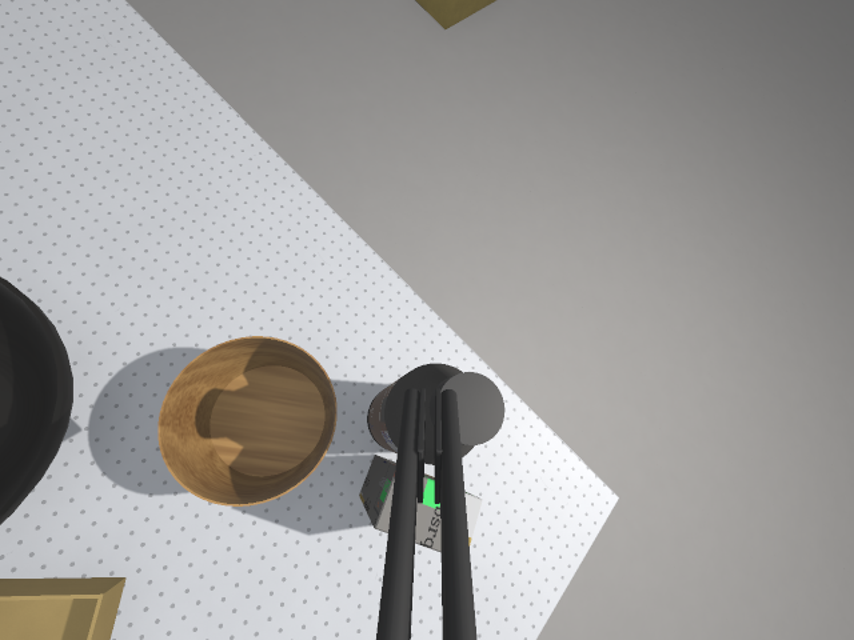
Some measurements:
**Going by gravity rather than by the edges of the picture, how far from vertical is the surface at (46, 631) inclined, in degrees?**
around 90 deg

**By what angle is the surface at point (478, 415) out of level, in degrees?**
around 0 deg

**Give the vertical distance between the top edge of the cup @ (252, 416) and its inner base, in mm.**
around 69 millimetres

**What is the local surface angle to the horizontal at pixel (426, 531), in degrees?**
around 0 deg

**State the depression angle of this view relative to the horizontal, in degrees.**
around 69 deg

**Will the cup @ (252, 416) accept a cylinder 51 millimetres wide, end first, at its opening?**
yes

